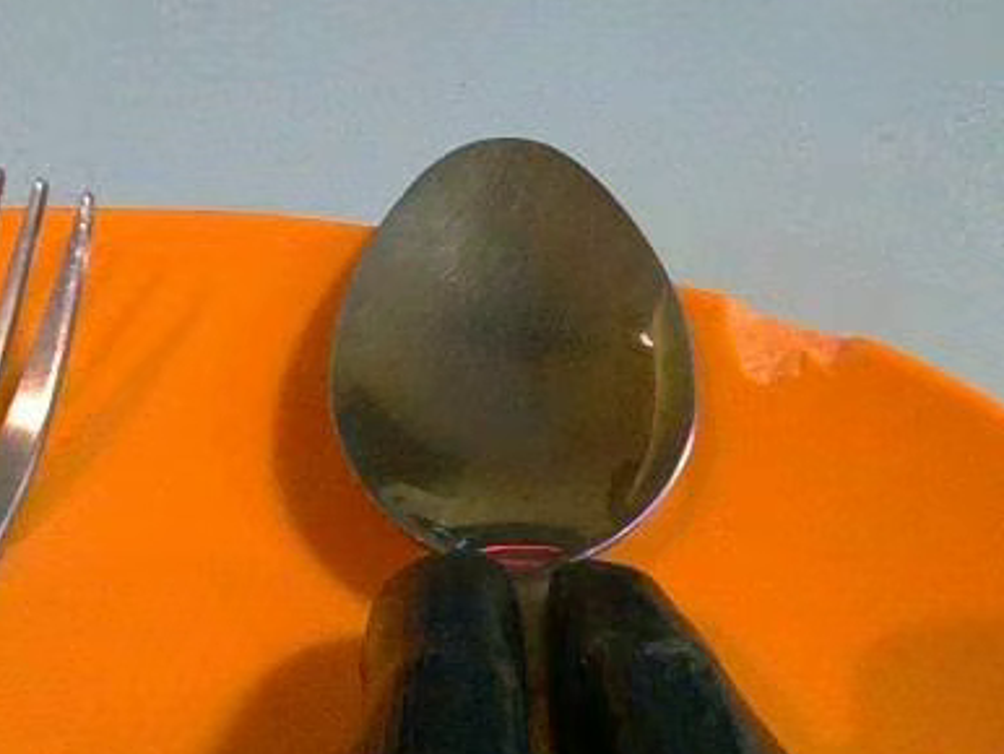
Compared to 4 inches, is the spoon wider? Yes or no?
No
